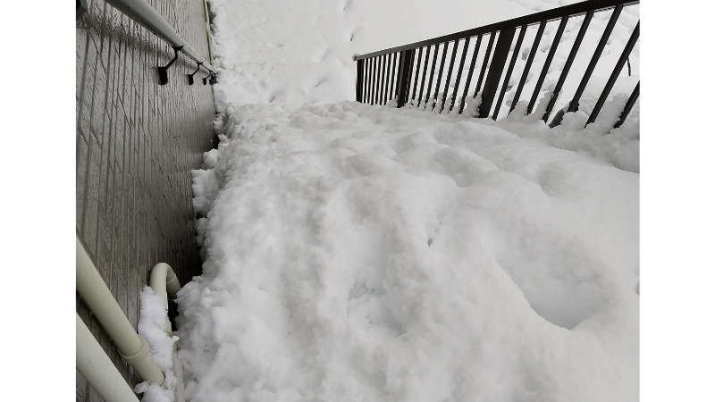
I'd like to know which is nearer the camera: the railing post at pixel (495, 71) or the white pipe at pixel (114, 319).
white pipe
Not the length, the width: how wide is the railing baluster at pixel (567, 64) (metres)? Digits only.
0.02
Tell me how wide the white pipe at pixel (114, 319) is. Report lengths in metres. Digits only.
0.06
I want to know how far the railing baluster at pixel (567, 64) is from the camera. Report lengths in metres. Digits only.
1.77
